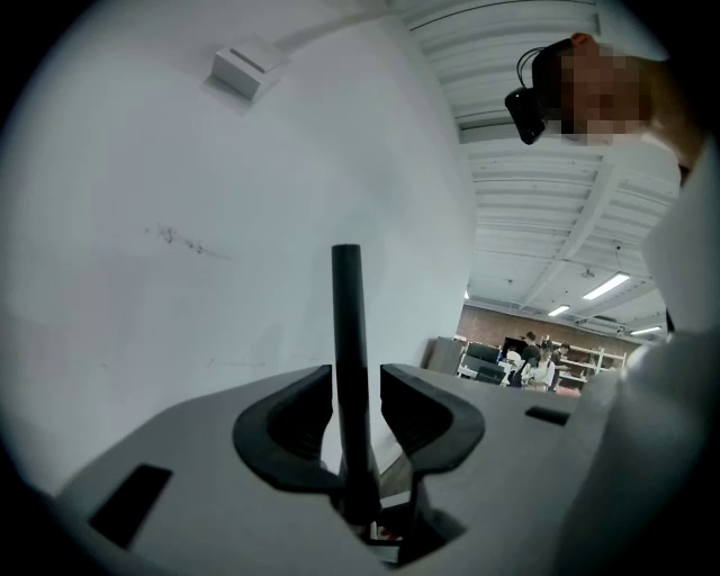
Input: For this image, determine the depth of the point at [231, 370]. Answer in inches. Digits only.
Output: 8.2
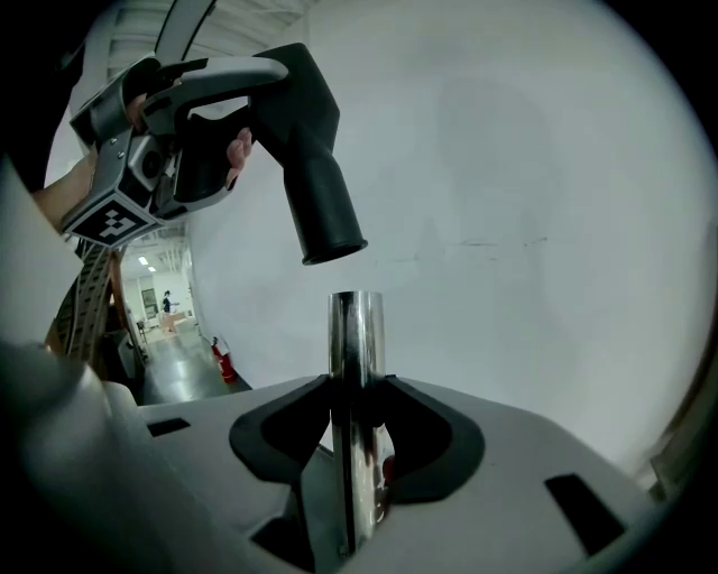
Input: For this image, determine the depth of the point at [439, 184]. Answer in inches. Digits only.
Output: 9.7
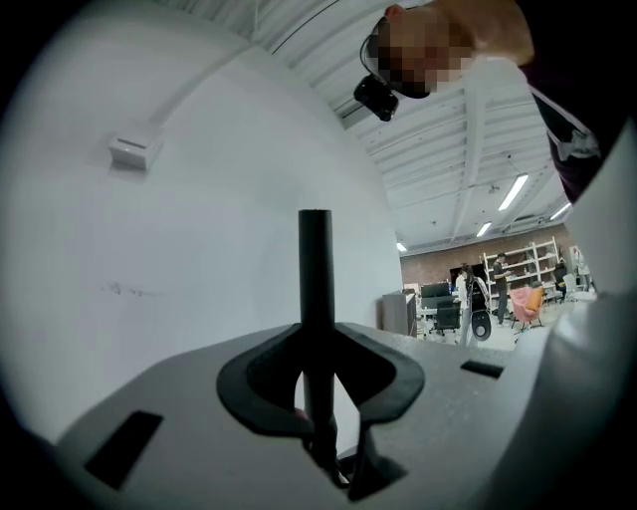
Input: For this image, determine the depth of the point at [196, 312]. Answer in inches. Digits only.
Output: 8.9
